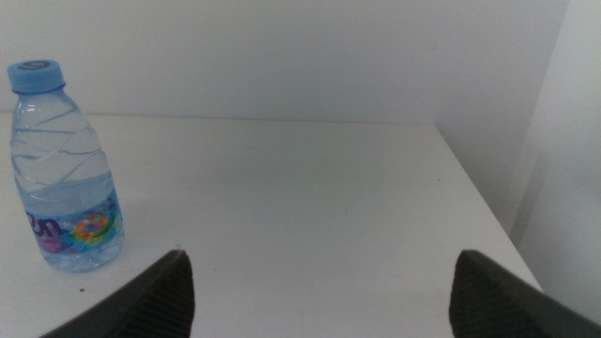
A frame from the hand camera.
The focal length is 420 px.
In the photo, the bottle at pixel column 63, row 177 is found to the left of the gripper.
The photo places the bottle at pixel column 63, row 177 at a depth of 30.7 centimetres.
